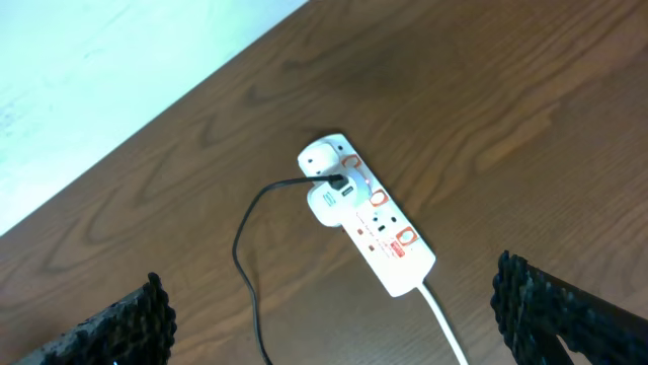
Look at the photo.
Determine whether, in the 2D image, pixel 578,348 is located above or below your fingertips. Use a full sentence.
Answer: Pixel 578,348 appears below the fingertips in the 2D image.
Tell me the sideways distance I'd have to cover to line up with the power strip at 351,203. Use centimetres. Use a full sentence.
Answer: Relative to the jaws, the side-to-side position of the power strip at 351,203 is 3.2cm to the right.
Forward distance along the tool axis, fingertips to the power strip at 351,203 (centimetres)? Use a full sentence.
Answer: Looking down the gripper's axis, the fingertips are behind the power strip at 351,203 by 24.8cm.
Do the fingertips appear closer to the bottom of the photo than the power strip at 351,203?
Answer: Yes.
